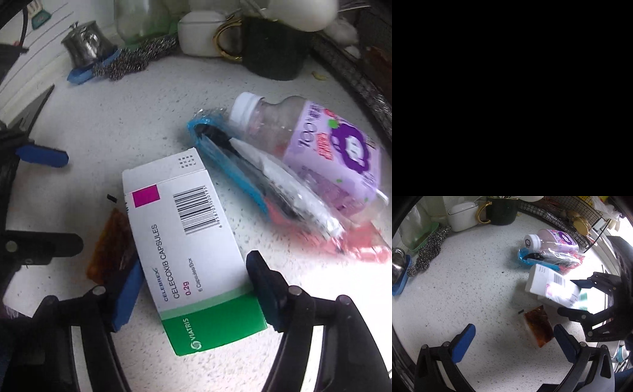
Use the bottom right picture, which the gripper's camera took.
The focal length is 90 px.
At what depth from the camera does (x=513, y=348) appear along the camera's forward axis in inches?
5.01

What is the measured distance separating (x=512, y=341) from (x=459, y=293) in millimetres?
114

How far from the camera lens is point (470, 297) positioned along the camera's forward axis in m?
0.14

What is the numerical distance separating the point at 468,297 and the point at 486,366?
117 mm

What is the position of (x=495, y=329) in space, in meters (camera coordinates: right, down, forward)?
(-0.026, 0.050, 0.130)

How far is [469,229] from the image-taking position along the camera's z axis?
171 mm

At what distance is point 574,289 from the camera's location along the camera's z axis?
0.14 m

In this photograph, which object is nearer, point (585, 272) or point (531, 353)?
point (531, 353)

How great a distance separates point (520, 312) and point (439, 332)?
0.14 metres

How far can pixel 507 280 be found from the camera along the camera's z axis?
0.500 feet

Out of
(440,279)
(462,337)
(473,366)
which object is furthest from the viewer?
(440,279)

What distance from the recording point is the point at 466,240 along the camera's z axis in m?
0.16

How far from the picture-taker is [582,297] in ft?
0.46

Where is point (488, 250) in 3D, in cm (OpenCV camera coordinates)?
(-4.8, -9.2, 16.2)

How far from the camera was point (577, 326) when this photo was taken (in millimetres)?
156

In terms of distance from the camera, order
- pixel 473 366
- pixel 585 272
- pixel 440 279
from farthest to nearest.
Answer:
pixel 585 272, pixel 440 279, pixel 473 366

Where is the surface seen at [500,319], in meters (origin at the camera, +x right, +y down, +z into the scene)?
(-0.019, 0.034, 0.136)

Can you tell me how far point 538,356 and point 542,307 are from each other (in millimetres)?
88

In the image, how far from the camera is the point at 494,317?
0.14 m

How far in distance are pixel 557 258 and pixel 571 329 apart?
141 mm

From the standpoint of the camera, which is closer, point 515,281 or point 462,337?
point 462,337

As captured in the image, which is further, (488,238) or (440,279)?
(488,238)

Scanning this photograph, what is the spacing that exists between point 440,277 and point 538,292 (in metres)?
0.18
